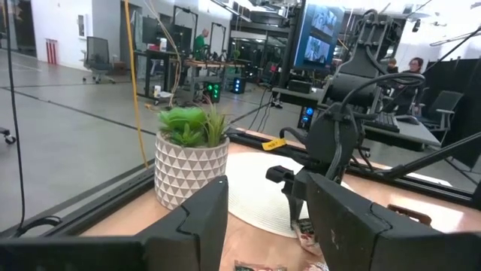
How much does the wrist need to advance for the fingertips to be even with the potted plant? 11.0 in
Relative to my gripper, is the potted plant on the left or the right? left
